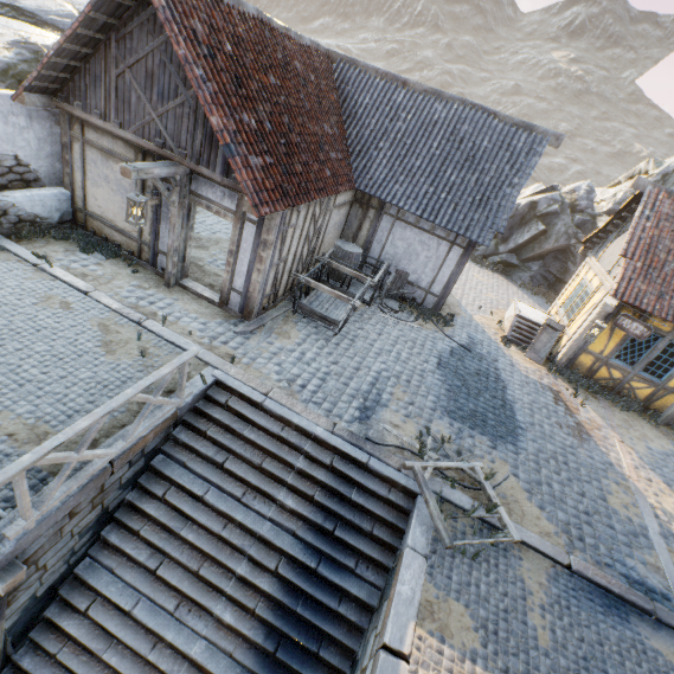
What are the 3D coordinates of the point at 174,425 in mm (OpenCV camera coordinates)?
(-2993, 1630, 6991)

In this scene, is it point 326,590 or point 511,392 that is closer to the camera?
point 326,590

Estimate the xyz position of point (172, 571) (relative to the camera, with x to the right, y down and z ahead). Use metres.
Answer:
(-2.69, 3.82, 6.25)

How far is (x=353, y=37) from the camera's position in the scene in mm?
69980

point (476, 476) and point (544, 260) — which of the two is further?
point (544, 260)

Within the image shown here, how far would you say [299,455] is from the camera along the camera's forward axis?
7051 mm

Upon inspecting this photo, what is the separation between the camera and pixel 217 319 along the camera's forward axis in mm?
8946

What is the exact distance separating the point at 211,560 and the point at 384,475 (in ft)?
10.6

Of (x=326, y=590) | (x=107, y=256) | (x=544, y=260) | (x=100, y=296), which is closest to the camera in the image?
(x=326, y=590)

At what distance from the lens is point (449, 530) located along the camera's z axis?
6.44 m

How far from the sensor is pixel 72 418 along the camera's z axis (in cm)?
581

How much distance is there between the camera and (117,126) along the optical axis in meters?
7.84

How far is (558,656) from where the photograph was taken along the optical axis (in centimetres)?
538

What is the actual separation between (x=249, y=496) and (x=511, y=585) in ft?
14.6

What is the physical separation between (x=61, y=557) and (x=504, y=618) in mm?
6500

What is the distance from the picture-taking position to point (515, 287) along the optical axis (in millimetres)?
18675

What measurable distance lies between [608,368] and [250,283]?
11308 millimetres

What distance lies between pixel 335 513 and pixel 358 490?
0.54 m

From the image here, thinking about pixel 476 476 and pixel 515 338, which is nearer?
pixel 476 476

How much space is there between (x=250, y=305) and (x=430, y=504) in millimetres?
5694

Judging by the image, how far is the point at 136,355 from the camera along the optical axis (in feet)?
23.7

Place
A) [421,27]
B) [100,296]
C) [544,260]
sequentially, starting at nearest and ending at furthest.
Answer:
[100,296], [544,260], [421,27]

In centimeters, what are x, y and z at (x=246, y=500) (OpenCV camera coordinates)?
(-157, 284, 664)
